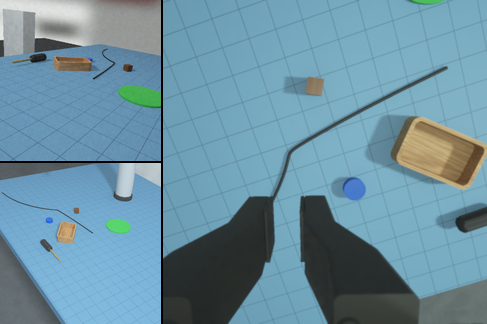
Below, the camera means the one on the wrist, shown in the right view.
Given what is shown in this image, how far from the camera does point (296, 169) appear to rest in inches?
14.55

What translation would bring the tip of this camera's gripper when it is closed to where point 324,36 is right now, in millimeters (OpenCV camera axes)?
(16, -171, 208)

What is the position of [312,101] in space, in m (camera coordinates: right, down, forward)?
(-0.015, -0.074, 0.354)

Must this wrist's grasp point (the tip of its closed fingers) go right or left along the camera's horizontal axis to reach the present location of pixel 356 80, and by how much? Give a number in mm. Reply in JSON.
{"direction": "right", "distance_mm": 55}

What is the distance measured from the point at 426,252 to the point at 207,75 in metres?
0.362

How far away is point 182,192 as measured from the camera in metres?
0.364

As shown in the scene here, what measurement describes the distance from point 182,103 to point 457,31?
335 millimetres

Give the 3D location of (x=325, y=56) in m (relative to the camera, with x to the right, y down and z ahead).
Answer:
(0.000, -0.124, 0.345)

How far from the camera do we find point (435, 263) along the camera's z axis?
411mm

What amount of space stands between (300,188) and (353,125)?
0.104 meters

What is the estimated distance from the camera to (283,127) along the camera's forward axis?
1.174 feet

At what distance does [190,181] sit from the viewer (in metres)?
0.362

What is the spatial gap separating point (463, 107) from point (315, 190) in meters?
0.209

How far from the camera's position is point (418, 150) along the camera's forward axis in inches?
14.72

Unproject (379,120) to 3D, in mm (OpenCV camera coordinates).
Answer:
(67, -51, 365)

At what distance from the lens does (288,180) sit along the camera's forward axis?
14.63 inches

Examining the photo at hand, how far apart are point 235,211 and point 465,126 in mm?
309

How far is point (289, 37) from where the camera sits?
0.338m

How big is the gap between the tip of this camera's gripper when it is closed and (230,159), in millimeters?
251

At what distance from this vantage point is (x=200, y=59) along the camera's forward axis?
334 mm

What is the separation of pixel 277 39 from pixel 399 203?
0.832 ft
